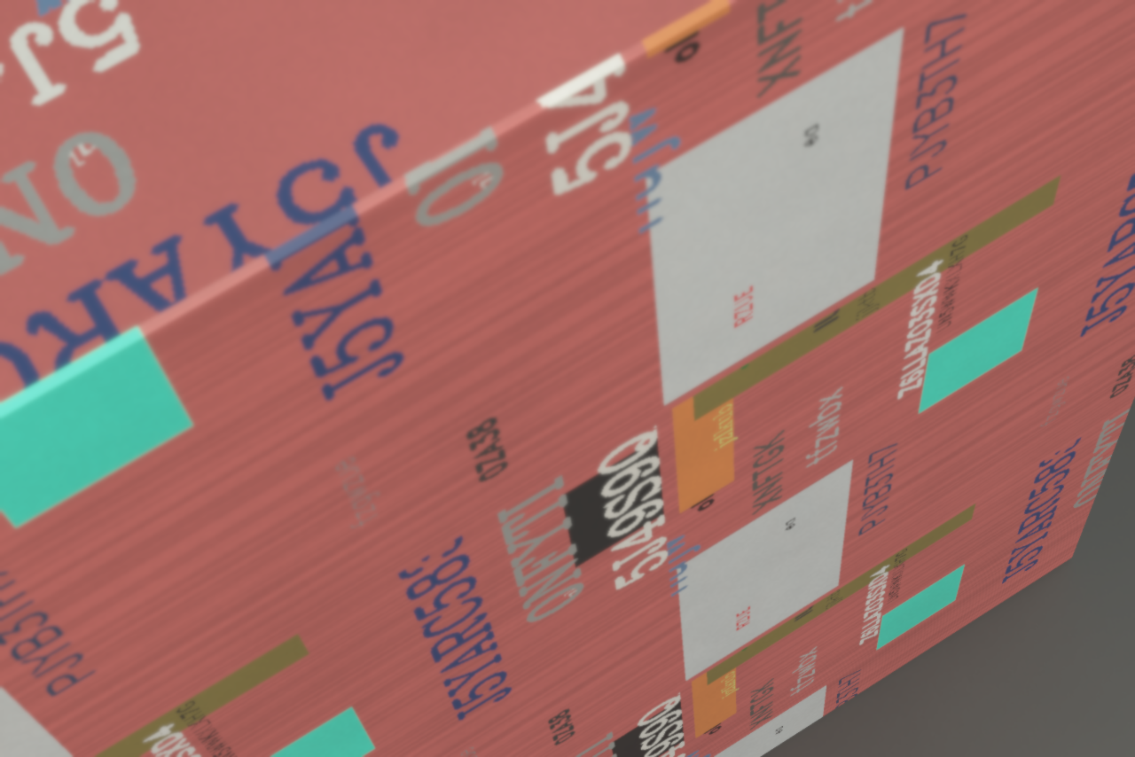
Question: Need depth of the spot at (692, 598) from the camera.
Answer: 13.3 inches

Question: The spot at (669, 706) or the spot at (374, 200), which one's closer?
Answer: The spot at (374, 200)

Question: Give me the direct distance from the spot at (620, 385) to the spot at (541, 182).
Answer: 2.1 inches

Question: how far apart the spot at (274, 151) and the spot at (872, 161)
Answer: 3.1 inches

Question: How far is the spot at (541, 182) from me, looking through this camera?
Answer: 8.2 inches

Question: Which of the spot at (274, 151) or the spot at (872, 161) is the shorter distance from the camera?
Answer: The spot at (274, 151)

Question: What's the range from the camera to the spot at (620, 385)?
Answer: 10.1 inches

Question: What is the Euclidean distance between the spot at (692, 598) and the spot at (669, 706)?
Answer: 1.9 inches

